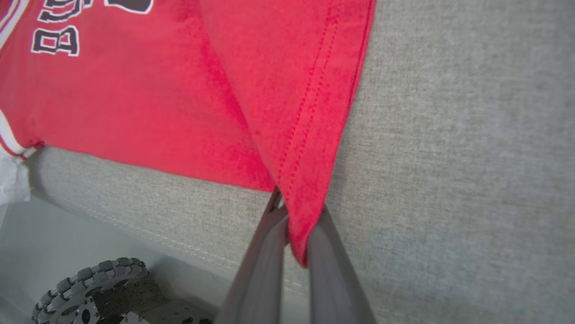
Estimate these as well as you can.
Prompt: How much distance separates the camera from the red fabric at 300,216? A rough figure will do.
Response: About 8 cm from the camera.

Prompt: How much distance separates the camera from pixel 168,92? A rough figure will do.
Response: About 12 cm from the camera.

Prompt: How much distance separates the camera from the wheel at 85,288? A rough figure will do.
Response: About 37 cm from the camera.

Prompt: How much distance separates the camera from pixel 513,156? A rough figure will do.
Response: About 7 cm from the camera.

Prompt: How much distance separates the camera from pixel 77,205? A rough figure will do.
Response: About 17 cm from the camera.

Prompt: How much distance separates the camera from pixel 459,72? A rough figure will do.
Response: About 8 cm from the camera.

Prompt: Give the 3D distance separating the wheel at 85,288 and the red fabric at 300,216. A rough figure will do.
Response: I get 50 cm.

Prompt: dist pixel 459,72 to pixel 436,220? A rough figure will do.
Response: 5 cm

